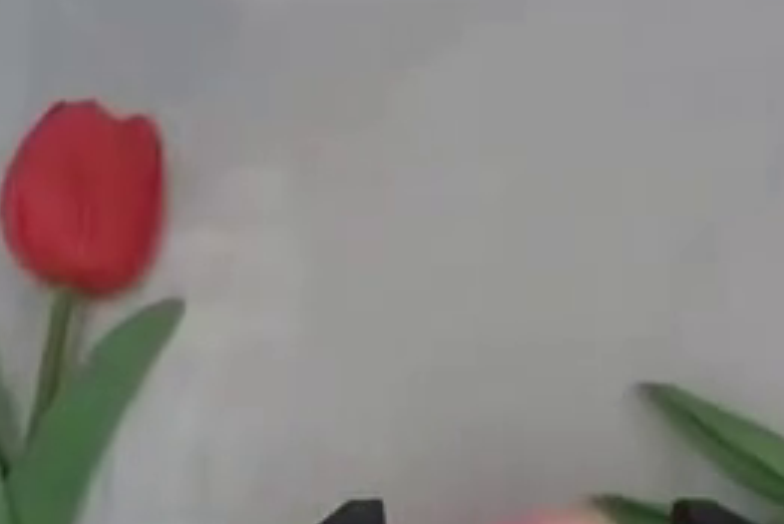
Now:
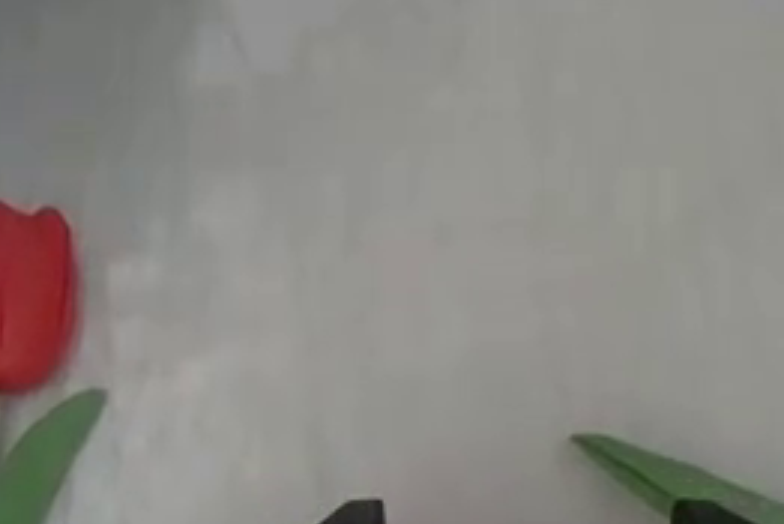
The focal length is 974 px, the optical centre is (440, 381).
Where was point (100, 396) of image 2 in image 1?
[178, 307]
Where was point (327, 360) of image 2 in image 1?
[405, 291]
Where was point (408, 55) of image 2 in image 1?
out of view
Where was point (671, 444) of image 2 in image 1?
[732, 401]
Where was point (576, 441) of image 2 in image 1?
[644, 389]
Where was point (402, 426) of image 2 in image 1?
[474, 362]
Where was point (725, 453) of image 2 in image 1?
[783, 414]
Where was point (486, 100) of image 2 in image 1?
[574, 48]
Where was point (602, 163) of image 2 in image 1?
[684, 121]
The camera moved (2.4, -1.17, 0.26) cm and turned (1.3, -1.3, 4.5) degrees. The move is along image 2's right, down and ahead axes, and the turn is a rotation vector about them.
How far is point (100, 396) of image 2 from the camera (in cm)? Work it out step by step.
In image 1: (178, 307)
Lens distortion: small
Corrected for the turn = (178, 307) rotated by (-1.3, 1.3, -4.5) degrees = (198, 349)
Disparity in x = 198 - 100 = 98 px
Pixels from centre = 198 - 440 = -242 px
Depth = (focal length * move right - pixels from centre * move ahead) / disparity = (974 * 2.4 - (-242) * 0.26) / 98 = (2337.6 - (-62.92)) / 98 = 2400.52 / 98 = 24.5 cm
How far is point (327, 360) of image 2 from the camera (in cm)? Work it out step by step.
In image 1: (405, 291)
Lens distortion: small
Corrected for the turn = (405, 291) rotated by (-1.3, 1.3, -4.5) degrees = (421, 315)
Disparity in x = 421 - 327 = 94 px
Pixels from centre = 421 - 440 = -19 px
Depth = (focal length * move right - pixels from centre * move ahead) / disparity = (974 * 2.4 - (-19) * 0.26) / 94 = (2337.6 - (-4.94)) / 94 = 2342.54 / 94 = 24.9 cm
